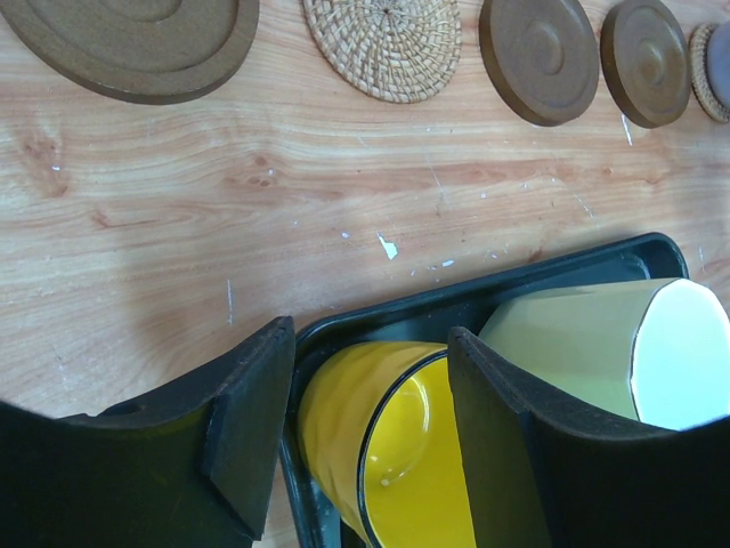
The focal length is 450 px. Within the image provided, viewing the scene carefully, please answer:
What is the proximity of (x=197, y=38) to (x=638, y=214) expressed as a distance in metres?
0.347

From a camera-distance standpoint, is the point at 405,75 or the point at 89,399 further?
the point at 405,75

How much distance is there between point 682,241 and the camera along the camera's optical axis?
1.293 feet

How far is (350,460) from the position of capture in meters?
0.157

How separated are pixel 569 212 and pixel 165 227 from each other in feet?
0.894

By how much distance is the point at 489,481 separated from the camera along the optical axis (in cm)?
9.5

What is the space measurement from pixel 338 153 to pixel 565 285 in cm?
18.2

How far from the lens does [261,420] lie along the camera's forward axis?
4.29 inches

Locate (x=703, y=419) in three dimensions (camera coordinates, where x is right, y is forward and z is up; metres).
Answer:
(0.152, 0.202, -0.065)

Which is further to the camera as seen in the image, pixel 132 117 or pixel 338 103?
pixel 338 103

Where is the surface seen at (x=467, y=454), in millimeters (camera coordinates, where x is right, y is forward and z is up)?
(25, 117, -47)

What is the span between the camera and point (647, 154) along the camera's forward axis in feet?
1.240

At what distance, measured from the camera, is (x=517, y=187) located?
1.004 feet

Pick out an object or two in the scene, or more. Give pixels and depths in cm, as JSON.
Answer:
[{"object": "woven coaster", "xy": [699, 69], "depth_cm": 41.2}, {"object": "yellow cup", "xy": [388, 444], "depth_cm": 23.7}]

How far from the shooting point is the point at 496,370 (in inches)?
4.03

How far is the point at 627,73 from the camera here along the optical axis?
0.354 m

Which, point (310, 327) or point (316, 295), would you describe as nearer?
point (310, 327)

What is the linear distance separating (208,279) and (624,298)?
0.191 meters
